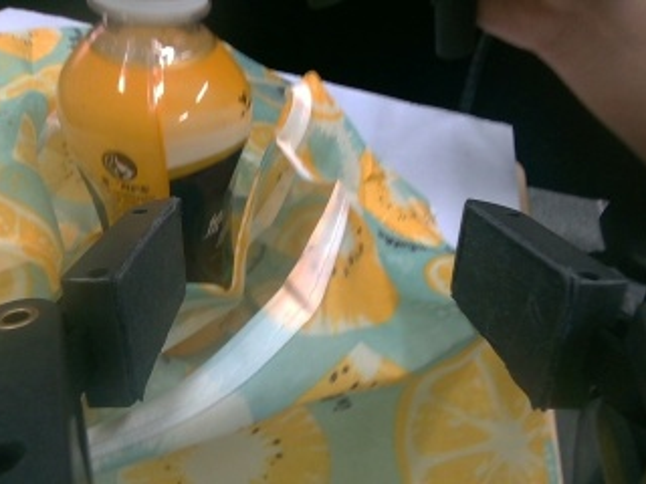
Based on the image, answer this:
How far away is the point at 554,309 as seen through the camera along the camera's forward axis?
7.7cm

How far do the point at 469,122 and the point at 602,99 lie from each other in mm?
131

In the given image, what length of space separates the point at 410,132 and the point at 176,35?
298 mm

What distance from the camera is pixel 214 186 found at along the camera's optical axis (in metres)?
0.138

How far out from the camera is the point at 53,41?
0.213 m

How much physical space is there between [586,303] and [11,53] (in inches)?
9.84

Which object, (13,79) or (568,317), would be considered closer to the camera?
(568,317)

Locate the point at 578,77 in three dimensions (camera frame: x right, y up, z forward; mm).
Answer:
(161, 104, 288)

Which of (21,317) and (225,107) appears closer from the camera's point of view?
(21,317)

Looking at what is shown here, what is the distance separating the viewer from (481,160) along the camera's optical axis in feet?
1.232

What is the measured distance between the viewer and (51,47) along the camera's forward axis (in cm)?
21.0

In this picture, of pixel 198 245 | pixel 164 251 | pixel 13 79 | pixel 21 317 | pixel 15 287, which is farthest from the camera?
pixel 13 79

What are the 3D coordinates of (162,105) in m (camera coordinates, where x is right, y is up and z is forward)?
(-0.044, 0.037, 0.116)

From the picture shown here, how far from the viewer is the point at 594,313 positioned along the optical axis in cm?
7.5

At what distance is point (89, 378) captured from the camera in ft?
0.235

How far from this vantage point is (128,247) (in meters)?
0.078

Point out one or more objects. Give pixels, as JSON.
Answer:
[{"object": "pale ribbon-like handle", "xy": [287, 311]}]

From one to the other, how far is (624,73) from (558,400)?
27.5 cm
